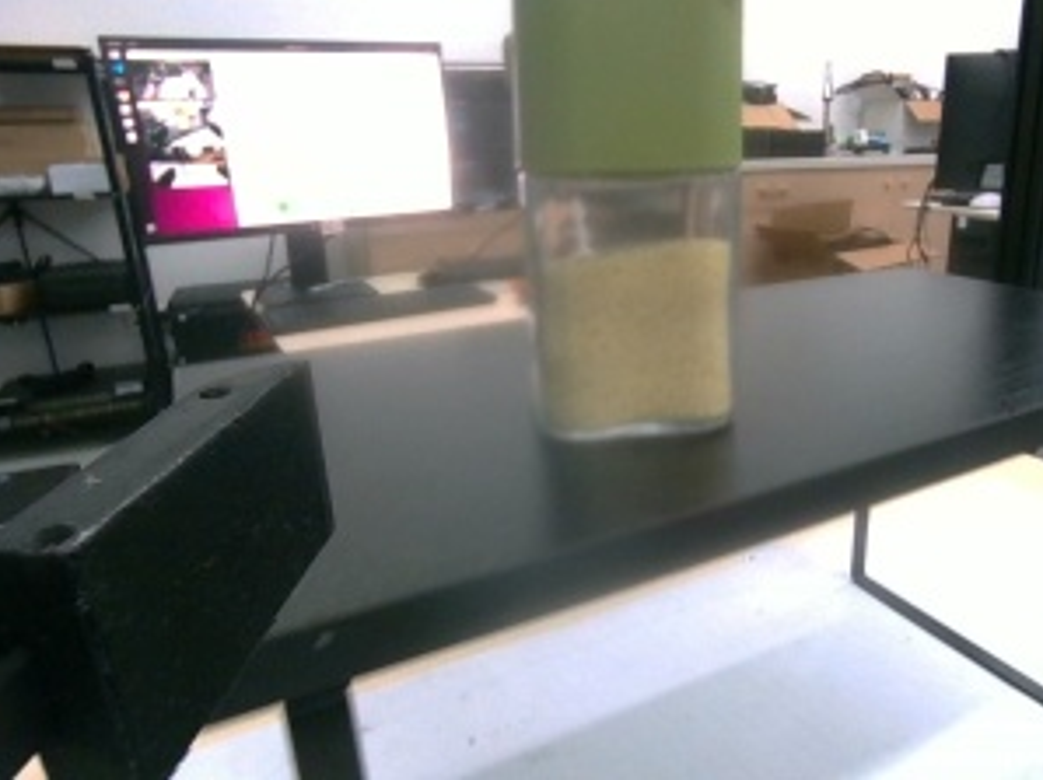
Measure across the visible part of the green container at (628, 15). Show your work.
Physical size ≈ 5.6 cm
Edges: (516, 61), (740, 61)
Size in pixels = 740 − 516 = 224 px
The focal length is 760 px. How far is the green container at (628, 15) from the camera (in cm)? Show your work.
Distance from the camera = focal length × physical size / size in pixels = 760 × 5.6 / 224 = 19.0 cm
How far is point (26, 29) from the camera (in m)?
2.317
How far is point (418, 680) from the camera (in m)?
0.435
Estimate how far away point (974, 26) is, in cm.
377.6
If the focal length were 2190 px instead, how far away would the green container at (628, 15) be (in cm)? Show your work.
Distance from the camera = focal length × physical size / size in pixels = 2190 × 5.6 / 224 = 54.8 cm
